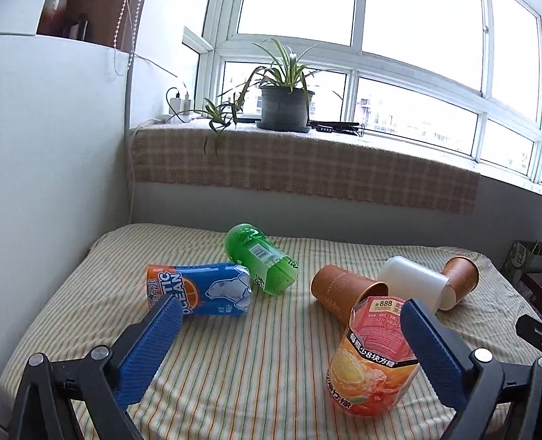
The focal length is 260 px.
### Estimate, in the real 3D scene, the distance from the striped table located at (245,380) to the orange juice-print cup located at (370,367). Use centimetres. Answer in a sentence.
They're about 12.5cm apart.

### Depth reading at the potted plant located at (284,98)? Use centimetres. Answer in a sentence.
I'd say 60.1cm.

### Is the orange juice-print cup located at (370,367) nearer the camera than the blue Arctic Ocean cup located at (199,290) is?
yep

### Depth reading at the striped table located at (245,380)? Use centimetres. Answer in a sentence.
It's 22.3cm away.

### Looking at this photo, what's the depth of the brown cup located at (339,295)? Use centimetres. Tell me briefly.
Depth: 29.0cm.

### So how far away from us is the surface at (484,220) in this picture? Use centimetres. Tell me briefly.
Looks like 59.2cm.

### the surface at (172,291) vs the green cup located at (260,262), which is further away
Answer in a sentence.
I'd go with the green cup located at (260,262).

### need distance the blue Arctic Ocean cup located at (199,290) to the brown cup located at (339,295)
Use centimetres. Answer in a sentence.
It's about 15.9cm.

